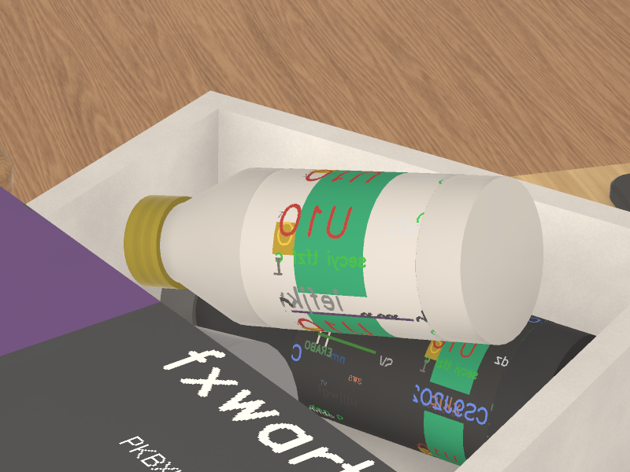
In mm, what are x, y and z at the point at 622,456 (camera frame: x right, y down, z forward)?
(93, 67, 742)

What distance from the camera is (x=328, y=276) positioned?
2.402 ft

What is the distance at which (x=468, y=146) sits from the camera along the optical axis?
2991mm

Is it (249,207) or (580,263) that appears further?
(580,263)

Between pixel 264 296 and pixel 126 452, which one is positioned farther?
pixel 264 296

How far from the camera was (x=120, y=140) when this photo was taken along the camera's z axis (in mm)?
2981

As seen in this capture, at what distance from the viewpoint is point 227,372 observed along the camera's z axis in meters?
0.424

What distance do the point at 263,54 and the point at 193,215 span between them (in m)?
2.461

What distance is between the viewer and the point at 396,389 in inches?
30.40

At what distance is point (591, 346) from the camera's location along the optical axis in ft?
2.363

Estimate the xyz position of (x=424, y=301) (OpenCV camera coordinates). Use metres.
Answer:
(0.032, 0.019, 0.716)

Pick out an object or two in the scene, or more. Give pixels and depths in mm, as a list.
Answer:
- bottle [350,252]: 727 mm

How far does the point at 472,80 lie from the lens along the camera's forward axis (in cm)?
316.3

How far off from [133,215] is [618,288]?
0.159m

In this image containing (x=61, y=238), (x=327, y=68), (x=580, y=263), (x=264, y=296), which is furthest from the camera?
(x=327, y=68)

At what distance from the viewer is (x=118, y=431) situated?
406 mm

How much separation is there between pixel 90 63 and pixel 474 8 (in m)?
0.553

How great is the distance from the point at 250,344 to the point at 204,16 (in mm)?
2691
